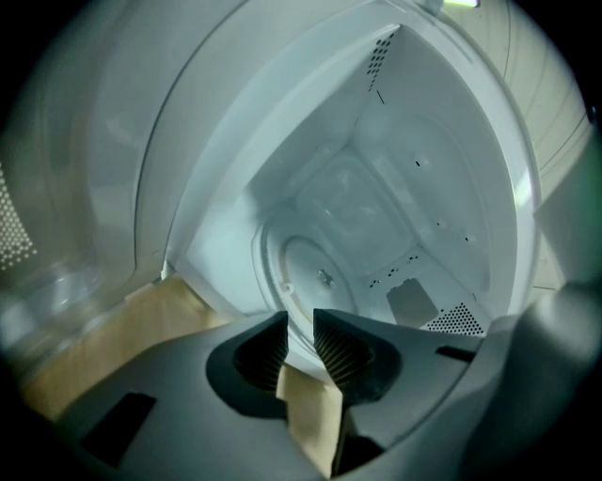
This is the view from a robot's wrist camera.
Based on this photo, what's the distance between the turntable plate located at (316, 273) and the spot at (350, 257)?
16.4 centimetres

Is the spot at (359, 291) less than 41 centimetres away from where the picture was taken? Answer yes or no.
yes

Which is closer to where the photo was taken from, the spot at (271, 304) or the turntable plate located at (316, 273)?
The closer one is the spot at (271, 304).

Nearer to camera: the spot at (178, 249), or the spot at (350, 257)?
Closer: the spot at (178, 249)

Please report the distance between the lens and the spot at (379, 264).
Estimated at 33.1 centimetres.

